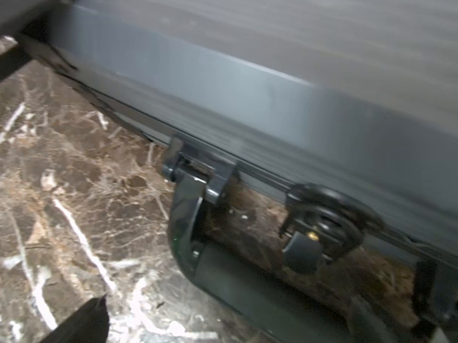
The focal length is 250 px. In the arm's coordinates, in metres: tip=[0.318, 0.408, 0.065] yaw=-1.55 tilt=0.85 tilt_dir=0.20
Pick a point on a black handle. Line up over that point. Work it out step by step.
Black handle: pixel (259, 294)
Spot straight below the gripper: (241, 301)
Error right in the image: about 0.009 m
Error up in the image: about 0.004 m
Image right, in the arm's axes = (cos(yaw), sin(yaw)) = (cos(-1.55), sin(-1.55)) = (0.021, -1.000)
Image up, in the arm's axes = (-sin(yaw), cos(yaw)) = (1.000, 0.021)
Move = error right * image right + error up * image up = 0.009 * (0.021, -1.000) + 0.004 * (1.000, 0.021) = (0.004, -0.009) m
Target = tip + move = (0.318, 0.408) + (0.004, -0.009) = (0.322, 0.399) m
Length of the move = sqrt(0.004^2 + (-0.009)^2) = 0.010 m
Lined up to begin with (within 0.02 m)? 0.010 < 0.02, so yes
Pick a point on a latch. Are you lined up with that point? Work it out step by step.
Latch: pixel (318, 223)
Spot straight below the gripper: (241, 301)
Error right in the image: about 0.034 m
Error up in the image: about 0.028 m
Image right, in the arm's axes = (cos(yaw), sin(yaw)) = (cos(-1.55), sin(-1.55)) = (0.021, -1.000)
Image up, in the arm's axes = (-sin(yaw), cos(yaw)) = (1.000, 0.021)
Move = error right * image right + error up * image up = 0.034 * (0.021, -1.000) + 0.028 * (1.000, 0.021) = (0.029, -0.033) m
Target = tip + move = (0.318, 0.408) + (0.029, -0.033) = (0.347, 0.375) m
Length of the move = sqrt(0.029^2 + (-0.033)^2) = 0.044 m
Lined up (within 0.02 m)? 0.044 >= 0.02, so no
